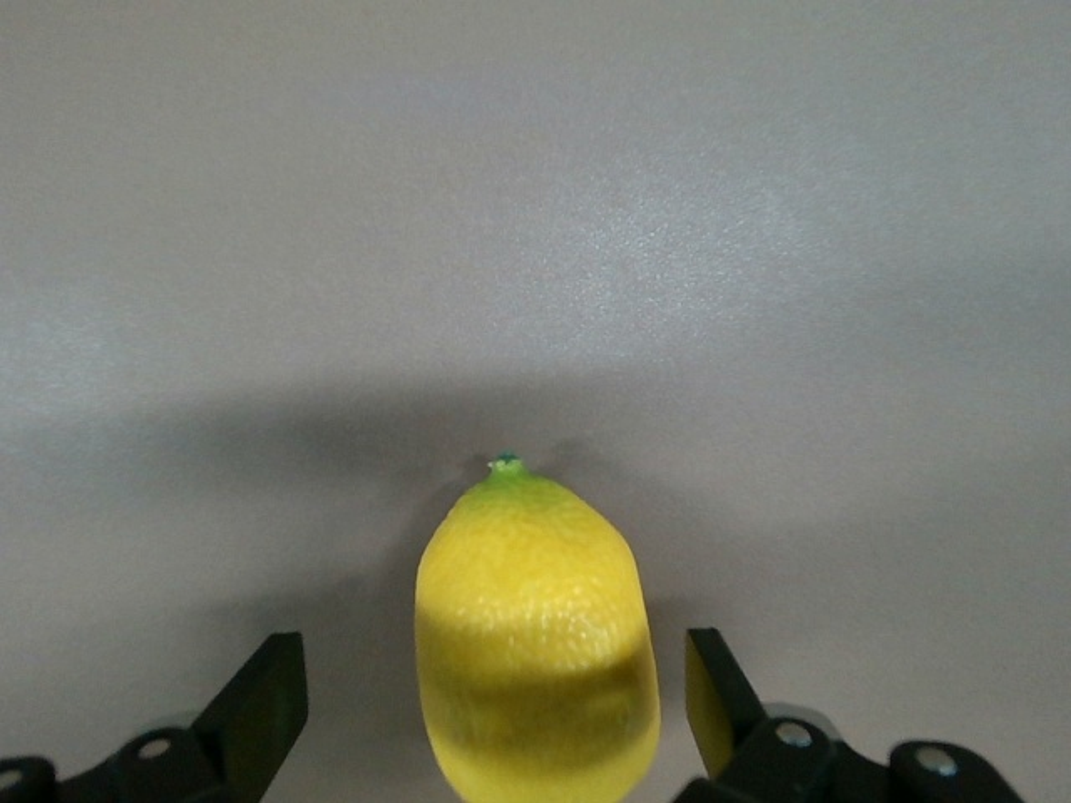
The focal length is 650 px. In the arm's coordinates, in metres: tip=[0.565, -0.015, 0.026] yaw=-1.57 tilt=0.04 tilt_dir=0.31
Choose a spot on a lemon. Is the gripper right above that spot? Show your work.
Lemon: at (538, 626)
Spot straight below the gripper: (496, 639)
Error right in the image ≈ 0.011 m
Error up in the image ≈ 0.015 m
Image right, in the arm's axes = (cos(yaw), sin(yaw)) = (cos(-1.57), sin(-1.57)) = (0.001, -1.000)
Image up, in the arm's axes = (-sin(yaw), cos(yaw)) = (1.000, 0.001)
Move = error right × image right + error up × image up = 0.011 × (0.001, -1.000) + 0.015 × (1.000, 0.001) = (0.015, -0.011) m
Goal = tip + move = (0.565, -0.015) + (0.015, -0.011) = (0.580, -0.026) m
Length of the move = √(0.015² + (-0.011)²) = 0.019 m
Lined up (within 0.02 m)? 0.019 < 0.02, so yes
